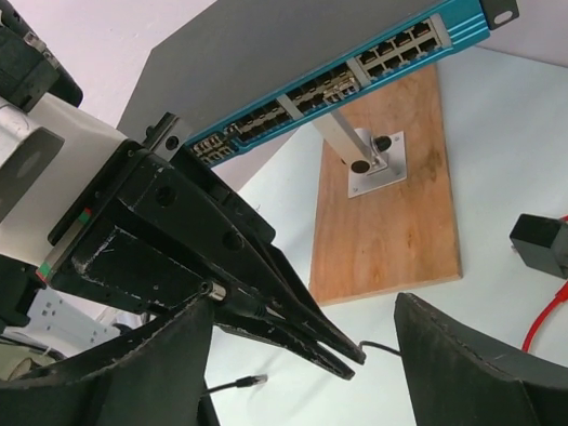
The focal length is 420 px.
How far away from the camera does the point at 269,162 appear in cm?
84.6

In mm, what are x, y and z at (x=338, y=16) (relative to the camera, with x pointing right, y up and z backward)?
(43, 155, -339)

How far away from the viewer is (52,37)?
2.351 ft

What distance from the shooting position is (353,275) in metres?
0.57

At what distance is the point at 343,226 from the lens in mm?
623

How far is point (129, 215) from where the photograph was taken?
155mm

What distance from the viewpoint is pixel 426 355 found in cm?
10.7

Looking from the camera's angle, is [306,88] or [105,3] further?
[105,3]

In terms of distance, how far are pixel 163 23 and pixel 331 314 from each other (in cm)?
57.8

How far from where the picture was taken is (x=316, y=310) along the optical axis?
19.3 cm

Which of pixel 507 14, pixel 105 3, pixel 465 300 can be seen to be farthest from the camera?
pixel 105 3

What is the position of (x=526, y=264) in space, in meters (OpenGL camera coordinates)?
(0.259, -0.055, -0.433)

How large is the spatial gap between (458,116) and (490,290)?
277mm

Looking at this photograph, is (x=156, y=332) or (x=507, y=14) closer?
(x=156, y=332)

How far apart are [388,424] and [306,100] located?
13.64 inches

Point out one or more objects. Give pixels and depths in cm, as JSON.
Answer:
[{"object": "connector", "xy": [236, 300], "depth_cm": 17.0}, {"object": "wooden board", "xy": [390, 197], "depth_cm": 59.5}, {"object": "little black cube", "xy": [542, 242], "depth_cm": 37.5}]

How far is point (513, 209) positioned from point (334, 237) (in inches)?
9.58

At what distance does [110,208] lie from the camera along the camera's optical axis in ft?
0.50
